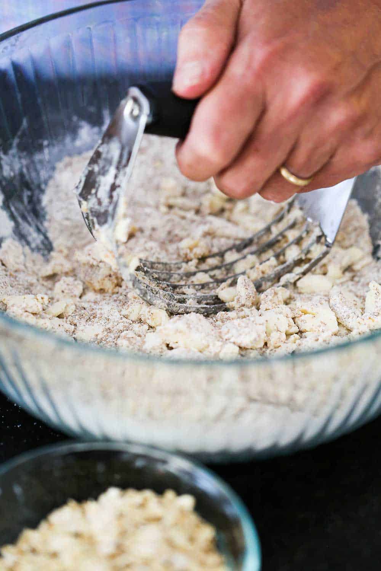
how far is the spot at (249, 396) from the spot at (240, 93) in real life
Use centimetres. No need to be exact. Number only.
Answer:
13
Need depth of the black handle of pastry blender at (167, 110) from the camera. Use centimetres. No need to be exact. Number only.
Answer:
39
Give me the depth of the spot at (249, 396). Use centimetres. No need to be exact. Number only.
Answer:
35
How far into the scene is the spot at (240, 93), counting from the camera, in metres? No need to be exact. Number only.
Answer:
0.39
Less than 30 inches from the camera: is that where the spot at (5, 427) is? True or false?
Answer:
True
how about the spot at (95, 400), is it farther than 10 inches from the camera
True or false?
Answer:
True
